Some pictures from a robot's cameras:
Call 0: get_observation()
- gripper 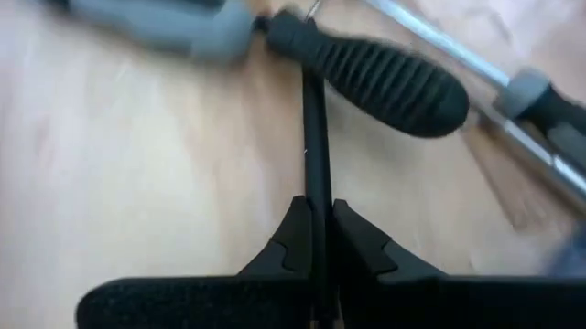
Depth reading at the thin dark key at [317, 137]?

Maybe 4.2 inches.

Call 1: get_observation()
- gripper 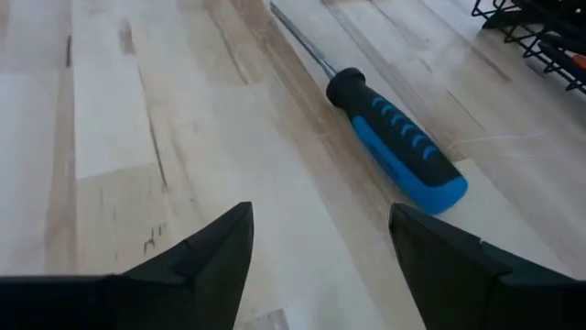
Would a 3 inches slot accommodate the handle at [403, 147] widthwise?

Yes

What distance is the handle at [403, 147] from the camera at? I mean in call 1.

Close to 7.2 inches.

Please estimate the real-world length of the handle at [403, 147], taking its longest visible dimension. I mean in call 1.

It's about 4.9 inches long.

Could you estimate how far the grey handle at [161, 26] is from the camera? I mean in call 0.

I'd estimate 4.4 inches.

